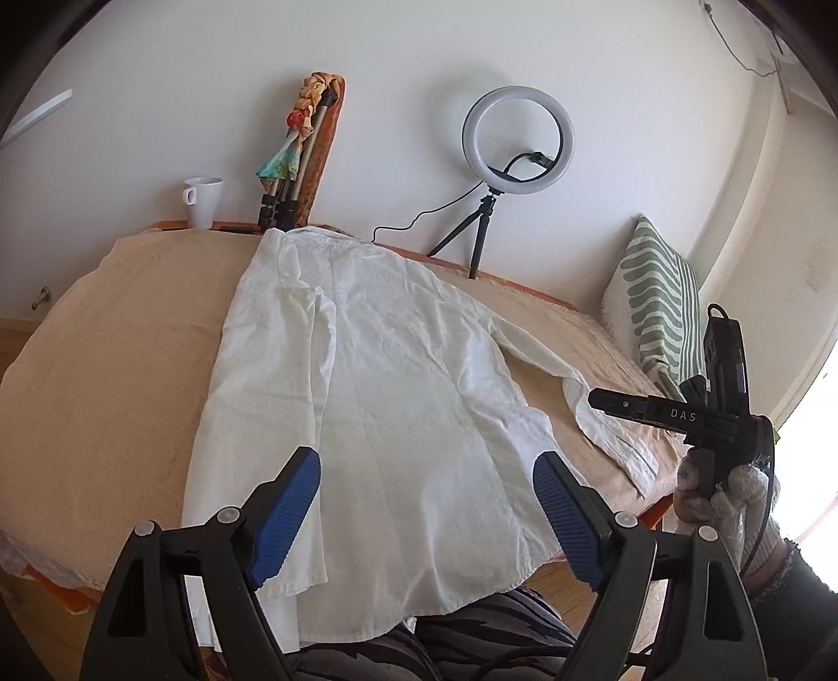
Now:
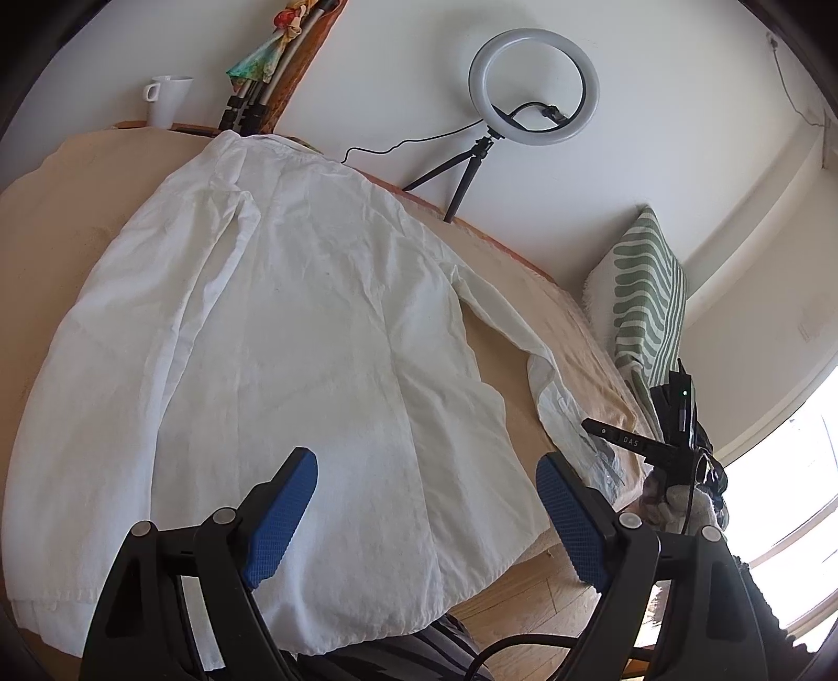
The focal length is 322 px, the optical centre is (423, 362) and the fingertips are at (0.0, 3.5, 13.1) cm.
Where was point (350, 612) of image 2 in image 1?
[468, 574]
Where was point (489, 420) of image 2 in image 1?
[540, 432]
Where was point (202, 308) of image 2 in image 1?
[323, 383]
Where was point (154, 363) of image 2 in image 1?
[305, 425]
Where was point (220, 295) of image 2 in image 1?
[332, 371]
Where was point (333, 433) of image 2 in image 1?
[438, 453]
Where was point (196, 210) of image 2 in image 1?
[281, 306]
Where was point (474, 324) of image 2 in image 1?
[514, 363]
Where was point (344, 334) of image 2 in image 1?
[424, 387]
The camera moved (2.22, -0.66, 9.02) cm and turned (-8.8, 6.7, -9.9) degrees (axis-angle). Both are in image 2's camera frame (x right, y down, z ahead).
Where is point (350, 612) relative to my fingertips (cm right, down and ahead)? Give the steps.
Match in image 1: (468, 574)
Lens distortion: too large to triangulate
Estimated depth ≈ 12.4 cm
Right of the camera ≈ -3.7 cm
Down from the camera ≈ 12.7 cm
Offset = (right, down, depth) - fingertips = (-3.7, 12.7, 12.4) - (0.0, 3.5, 13.1) = (-3.7, 9.2, -0.7) cm
Between the fingers? no
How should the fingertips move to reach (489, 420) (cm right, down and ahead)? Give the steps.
Match in image 1: (540, 432)
Lens distortion: too large to triangulate
Estimated depth ≈ 26.9 cm
Right of the camera = (x - centre x) × depth / focal length = (489 - 423) × 26.9 / 322 = 5.5 cm
Down from the camera = (y - centre y) × depth / focal length = (420 - 362) × 26.9 / 322 = 4.8 cm
Offset = (right, down, depth) - fingertips = (5.5, 4.8, 26.9) - (0.0, 3.5, 13.1) = (5.5, 1.3, 13.8) cm
Between the fingers? no
